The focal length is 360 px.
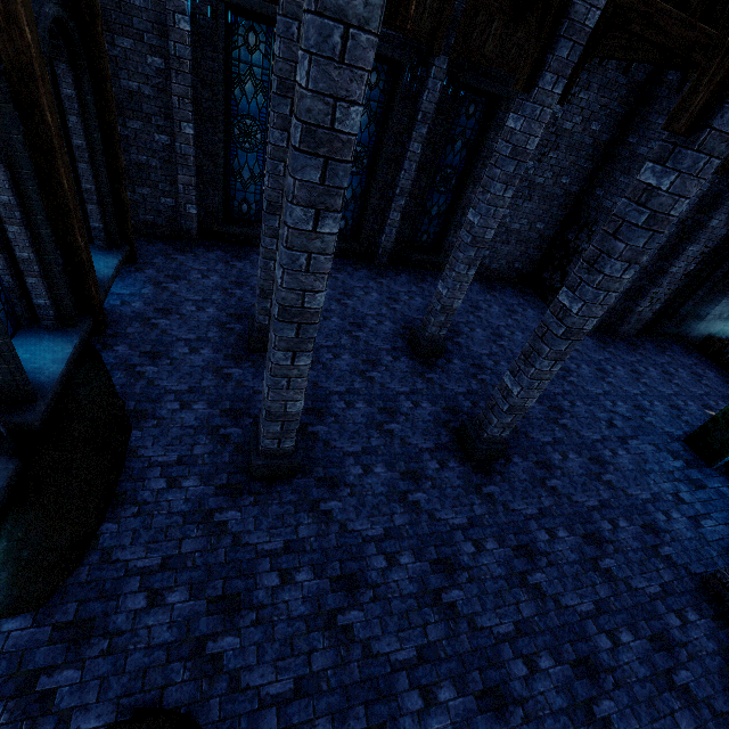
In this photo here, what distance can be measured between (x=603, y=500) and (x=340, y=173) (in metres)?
7.66

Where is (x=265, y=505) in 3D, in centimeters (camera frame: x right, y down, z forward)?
(-146, 208, 540)

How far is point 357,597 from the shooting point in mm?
4781

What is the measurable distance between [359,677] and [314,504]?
2144 millimetres

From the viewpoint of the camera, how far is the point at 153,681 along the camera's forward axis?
3.73m

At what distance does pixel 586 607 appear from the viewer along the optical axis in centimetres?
545

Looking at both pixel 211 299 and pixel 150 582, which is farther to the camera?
pixel 211 299

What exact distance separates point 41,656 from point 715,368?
19.1 meters

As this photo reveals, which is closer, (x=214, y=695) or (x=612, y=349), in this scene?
(x=214, y=695)

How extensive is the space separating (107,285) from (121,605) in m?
5.94

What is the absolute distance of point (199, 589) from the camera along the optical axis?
442 centimetres

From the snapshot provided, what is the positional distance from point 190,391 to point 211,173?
6.57 meters

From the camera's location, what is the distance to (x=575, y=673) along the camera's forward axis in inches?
187

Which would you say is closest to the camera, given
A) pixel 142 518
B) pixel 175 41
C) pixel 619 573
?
pixel 142 518

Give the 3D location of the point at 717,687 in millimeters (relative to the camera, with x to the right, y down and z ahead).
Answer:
(4896, 4485, 5062)

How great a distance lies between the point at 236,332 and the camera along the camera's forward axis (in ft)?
26.8

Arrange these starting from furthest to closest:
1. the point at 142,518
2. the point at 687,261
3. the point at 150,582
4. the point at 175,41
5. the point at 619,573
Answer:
the point at 687,261 → the point at 175,41 → the point at 619,573 → the point at 142,518 → the point at 150,582

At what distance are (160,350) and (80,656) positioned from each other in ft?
16.0

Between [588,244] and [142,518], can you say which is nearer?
[142,518]

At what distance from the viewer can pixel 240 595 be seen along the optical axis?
4480mm

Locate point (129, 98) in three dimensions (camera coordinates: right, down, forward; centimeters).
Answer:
(-536, -606, 830)

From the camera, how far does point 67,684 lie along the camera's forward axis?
3.57 m

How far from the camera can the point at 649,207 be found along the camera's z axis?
4.15 meters
